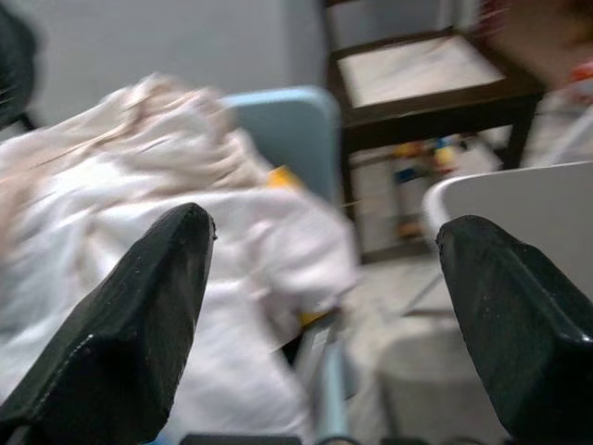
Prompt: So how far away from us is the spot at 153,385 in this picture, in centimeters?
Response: 6.6 centimeters

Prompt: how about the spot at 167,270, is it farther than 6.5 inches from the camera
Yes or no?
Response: no

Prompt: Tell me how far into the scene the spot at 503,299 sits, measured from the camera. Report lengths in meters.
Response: 0.072 meters

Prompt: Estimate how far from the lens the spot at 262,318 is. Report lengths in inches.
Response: 8.0 inches

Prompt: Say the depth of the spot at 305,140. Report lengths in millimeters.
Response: 391 millimeters

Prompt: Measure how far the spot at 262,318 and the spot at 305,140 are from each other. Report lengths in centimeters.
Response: 23.3 centimeters

